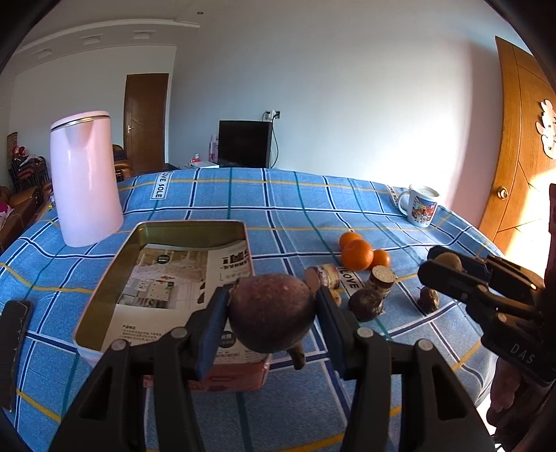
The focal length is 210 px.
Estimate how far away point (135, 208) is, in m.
0.375
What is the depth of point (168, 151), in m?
3.789
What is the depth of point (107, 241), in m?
0.277
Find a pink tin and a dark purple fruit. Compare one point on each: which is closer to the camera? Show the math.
Pink tin: pixel (104, 278), depth: about 15.2 cm
Dark purple fruit: pixel (272, 311), depth: about 9.7 cm
Comparison: 9.7 < 15.2
Closer to the camera: dark purple fruit
